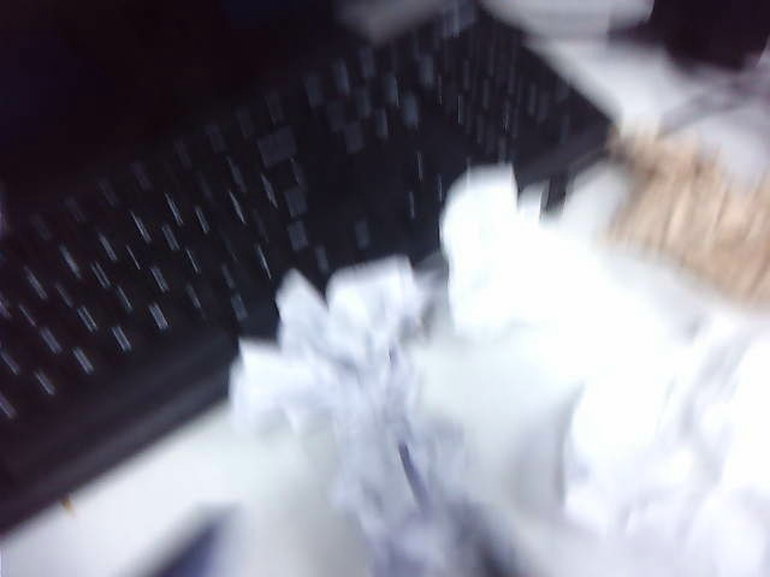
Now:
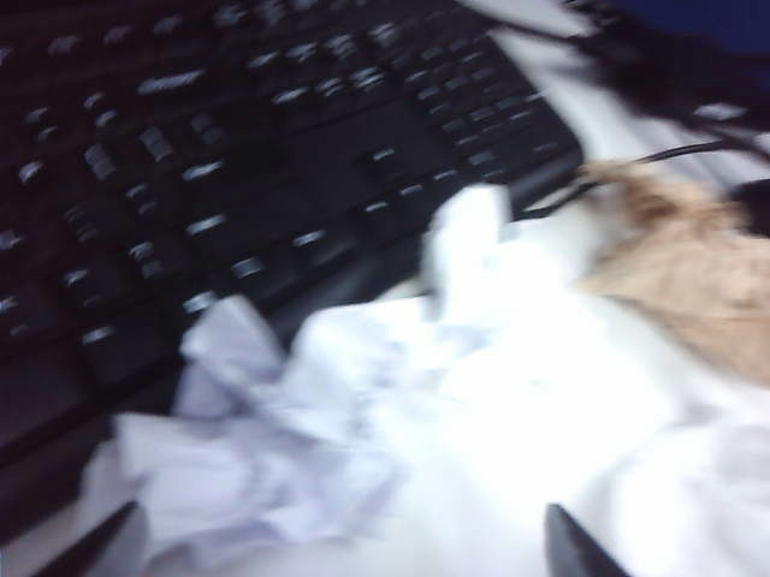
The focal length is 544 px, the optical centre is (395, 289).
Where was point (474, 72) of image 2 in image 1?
[509, 88]
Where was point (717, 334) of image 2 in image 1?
[719, 270]
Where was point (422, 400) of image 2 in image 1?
[442, 336]
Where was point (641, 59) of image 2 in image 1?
[678, 33]
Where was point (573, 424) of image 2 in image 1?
[565, 350]
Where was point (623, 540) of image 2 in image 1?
[597, 432]
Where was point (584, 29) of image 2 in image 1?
[642, 12]
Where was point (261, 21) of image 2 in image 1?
[340, 91]
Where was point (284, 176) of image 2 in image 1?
[353, 195]
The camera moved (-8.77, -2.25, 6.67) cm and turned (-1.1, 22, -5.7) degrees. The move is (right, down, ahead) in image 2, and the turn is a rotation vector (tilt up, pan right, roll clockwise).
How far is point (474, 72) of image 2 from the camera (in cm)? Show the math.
Same point in image 1: (509, 88)
Lens distortion: small
Corrected for the turn = (509, 88) rotated by (1.1, -22, 5.7) degrees = (318, 80)
Disparity in x = 318 - 474 = -156 px
Pixels from centre = 318 - 395 = -77 px
Depth = (focal length · move right - pixels from centre · move ahead) / disparity = (544 · (-8.77) - (-77) · 6.67) / (-156) = (-4770.88 - (-513.59)) / (-156) = -4257.29 / (-156) = 27.3 cm
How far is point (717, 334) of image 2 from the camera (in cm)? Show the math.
Same point in image 1: (719, 270)
Lens distortion: small
Corrected for the turn = (719, 270) rotated by (1.1, -22, 5.7) degrees = (480, 281)
Disparity in x = 480 - 717 = -237 px
Pixels from centre = 480 - 395 = 85 px
Depth = (focal length · move right - pixels from centre · move ahead) / disparity = (544 · (-8.77) - 85 · 6.67) / (-237) = (-4770.88 - 566.95) / (-237) = -5337.83 / (-237) = 22.5 cm
